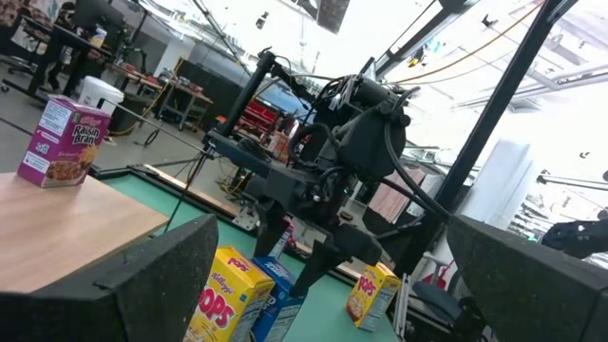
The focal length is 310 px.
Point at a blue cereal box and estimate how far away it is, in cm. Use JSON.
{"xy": [281, 307], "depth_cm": 34.1}
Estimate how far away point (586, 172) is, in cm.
355.4
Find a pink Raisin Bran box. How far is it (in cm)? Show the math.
Pixel: (72, 124)
Endpoints: (46, 186), (81, 105)
Apparent size = √((81 - 46)² + (186 - 105)²) = 88 px
Physical size ≈ 12.7 cm
Distance from the camera = focal length · physical size / apparent size = 310 · 12.7 / 88 = 44.7 cm
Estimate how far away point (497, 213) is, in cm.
321.1
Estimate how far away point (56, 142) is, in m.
0.418
